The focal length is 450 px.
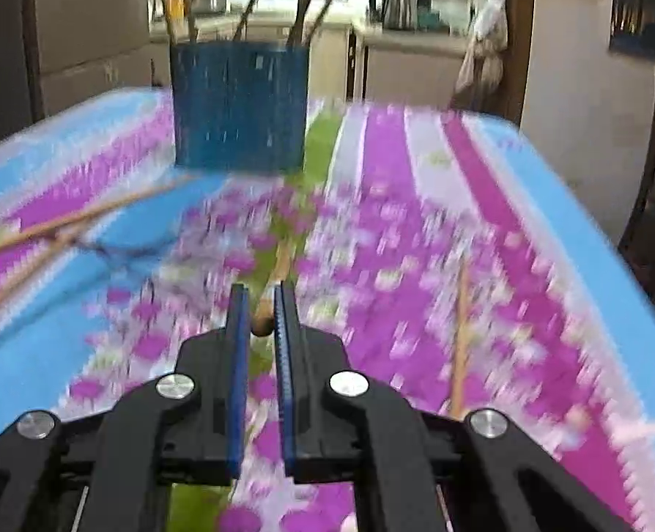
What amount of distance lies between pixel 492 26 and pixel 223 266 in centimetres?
152.1

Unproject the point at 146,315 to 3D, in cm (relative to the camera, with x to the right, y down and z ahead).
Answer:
(-11.6, 3.5, 27.6)

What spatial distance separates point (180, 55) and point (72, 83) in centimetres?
76.2

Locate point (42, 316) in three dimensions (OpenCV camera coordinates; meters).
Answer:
(-0.187, 0.041, 0.257)

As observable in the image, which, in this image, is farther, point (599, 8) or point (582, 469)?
point (599, 8)

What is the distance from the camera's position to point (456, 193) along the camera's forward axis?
1.547 ft

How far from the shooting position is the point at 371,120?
0.684 meters

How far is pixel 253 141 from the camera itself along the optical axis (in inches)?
17.84

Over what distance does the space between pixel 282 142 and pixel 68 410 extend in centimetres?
34.0

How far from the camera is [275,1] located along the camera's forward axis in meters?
3.235

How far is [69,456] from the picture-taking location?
0.212 feet

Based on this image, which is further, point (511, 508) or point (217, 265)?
point (217, 265)

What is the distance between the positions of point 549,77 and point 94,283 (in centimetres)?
162.9

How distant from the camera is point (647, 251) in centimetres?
157.8

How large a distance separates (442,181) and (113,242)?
35.5 cm

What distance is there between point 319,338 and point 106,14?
129.0 centimetres

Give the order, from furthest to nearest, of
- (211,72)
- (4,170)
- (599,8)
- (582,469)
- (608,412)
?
(599,8)
(4,170)
(211,72)
(608,412)
(582,469)

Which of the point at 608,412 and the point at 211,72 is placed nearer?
the point at 608,412

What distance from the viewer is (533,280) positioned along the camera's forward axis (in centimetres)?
34.2

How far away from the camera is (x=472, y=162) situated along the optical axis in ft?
1.843

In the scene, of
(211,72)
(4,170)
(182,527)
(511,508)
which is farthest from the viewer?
(4,170)

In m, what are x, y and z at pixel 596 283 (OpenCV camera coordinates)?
(0.233, 0.024, 0.341)

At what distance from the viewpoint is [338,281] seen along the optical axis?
1.076 ft
